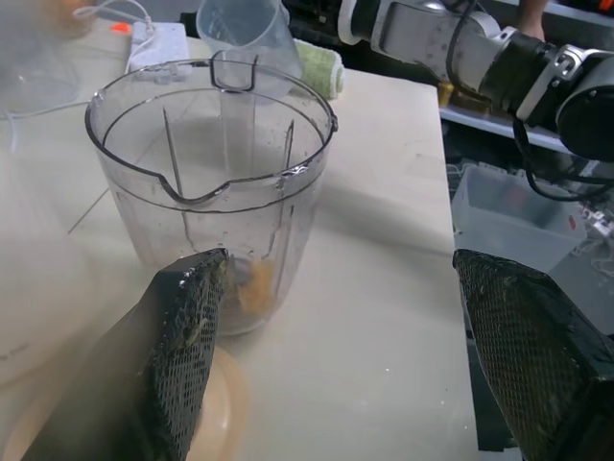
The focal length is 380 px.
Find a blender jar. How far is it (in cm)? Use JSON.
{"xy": [214, 162], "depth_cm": 28.9}
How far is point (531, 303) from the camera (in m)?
0.068
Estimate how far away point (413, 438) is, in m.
0.264
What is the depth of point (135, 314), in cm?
6.4
